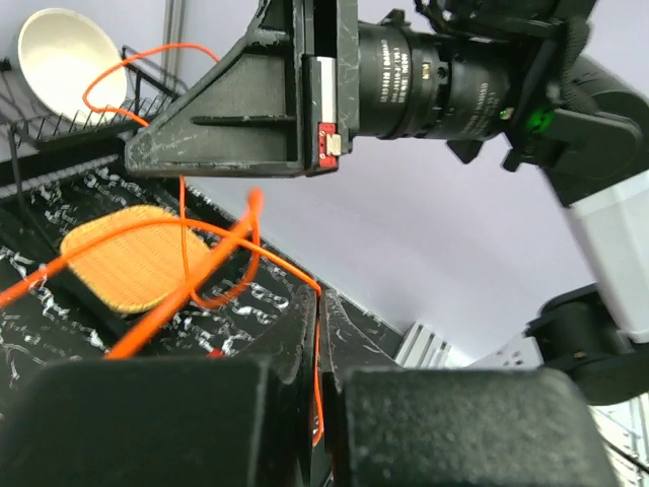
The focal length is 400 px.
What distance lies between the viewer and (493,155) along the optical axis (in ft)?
2.083

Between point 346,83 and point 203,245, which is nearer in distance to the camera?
point 346,83

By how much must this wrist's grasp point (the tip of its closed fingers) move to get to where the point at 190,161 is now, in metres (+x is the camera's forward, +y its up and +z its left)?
(0.034, 0.059, 0.061)

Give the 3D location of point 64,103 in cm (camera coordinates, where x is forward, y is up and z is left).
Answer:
(57.4, 21.0, 38.4)

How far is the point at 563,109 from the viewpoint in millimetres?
202

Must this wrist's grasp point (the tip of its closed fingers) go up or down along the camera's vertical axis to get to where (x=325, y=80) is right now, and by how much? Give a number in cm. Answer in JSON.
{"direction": "up", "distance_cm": 9.4}

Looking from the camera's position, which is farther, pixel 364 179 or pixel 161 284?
pixel 364 179

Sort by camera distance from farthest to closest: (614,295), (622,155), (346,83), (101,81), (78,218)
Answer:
(78,218), (101,81), (614,295), (622,155), (346,83)

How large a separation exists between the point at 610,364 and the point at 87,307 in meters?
0.680

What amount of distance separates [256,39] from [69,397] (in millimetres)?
183

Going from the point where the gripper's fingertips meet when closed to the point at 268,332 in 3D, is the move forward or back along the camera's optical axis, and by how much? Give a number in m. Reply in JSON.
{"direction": "back", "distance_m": 0.051}

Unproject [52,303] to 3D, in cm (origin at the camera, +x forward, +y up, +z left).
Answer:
(60.4, -8.7, 42.3)

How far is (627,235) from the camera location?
264mm

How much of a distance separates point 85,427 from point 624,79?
26.82 inches

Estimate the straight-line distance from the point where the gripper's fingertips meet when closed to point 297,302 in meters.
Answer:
0.026

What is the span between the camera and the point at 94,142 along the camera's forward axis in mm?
808

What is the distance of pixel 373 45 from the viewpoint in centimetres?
19.1

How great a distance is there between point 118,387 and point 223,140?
16.9cm

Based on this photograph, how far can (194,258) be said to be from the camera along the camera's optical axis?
689 millimetres

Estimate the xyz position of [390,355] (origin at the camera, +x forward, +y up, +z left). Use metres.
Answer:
(0.084, -0.023, -0.014)

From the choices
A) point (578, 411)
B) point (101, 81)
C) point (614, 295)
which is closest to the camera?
point (578, 411)

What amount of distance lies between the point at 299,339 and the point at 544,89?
0.639 ft

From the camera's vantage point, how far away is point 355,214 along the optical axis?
2.632ft

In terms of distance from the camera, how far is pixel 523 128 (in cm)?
21.7

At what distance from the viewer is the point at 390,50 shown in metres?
0.193

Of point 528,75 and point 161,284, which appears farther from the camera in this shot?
point 161,284

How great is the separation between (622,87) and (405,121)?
0.116 meters
